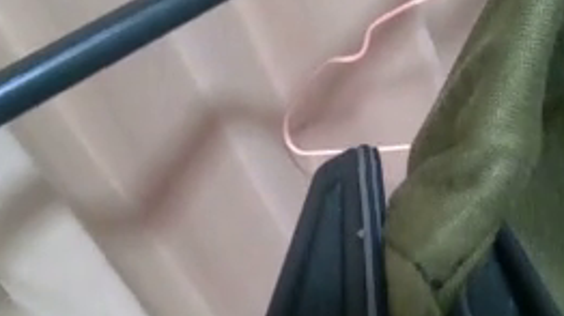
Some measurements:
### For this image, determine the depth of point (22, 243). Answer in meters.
0.464 m

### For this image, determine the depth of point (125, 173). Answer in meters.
0.515 m

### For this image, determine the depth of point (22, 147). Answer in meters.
0.455 m

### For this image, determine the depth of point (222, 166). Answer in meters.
0.541 m

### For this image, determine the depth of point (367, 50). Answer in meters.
0.585 m

